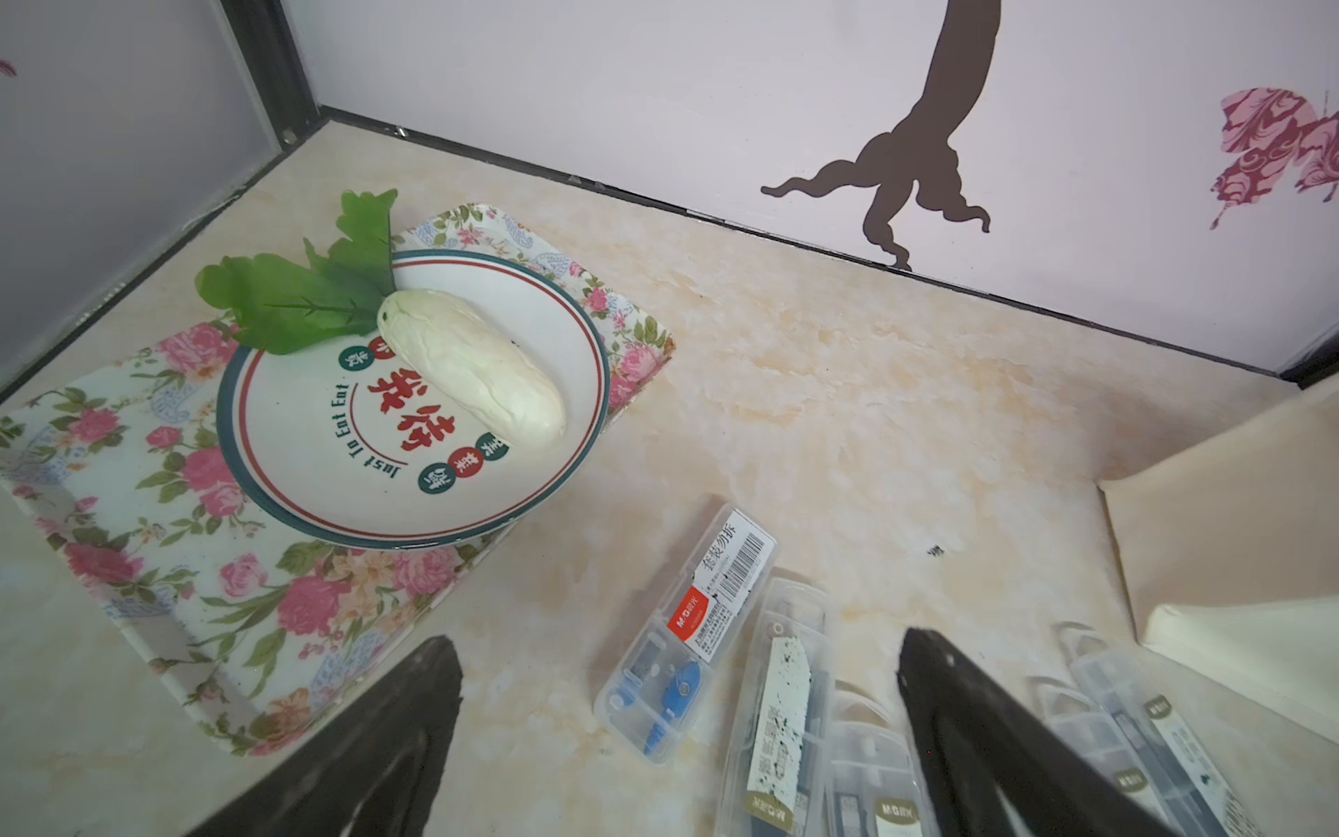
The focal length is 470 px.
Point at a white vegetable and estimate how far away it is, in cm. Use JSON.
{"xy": [434, 329], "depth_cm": 25.3}
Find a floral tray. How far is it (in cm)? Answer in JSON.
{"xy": [258, 614], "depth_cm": 20.9}
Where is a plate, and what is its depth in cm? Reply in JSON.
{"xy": [356, 451], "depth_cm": 25.1}
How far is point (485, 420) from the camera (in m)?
0.25
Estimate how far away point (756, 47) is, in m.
0.40
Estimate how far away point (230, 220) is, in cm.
33.2
